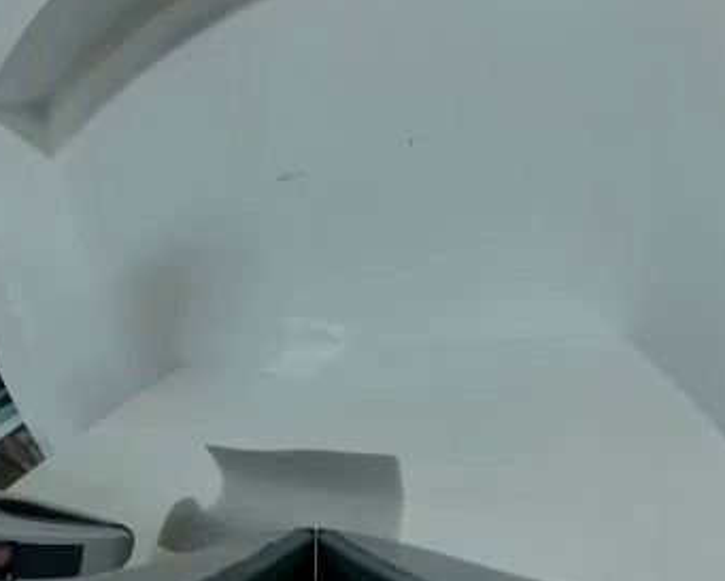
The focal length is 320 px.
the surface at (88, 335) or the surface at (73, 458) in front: The surface at (73, 458).
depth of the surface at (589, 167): 14 in.
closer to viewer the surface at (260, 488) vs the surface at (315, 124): The surface at (260, 488).
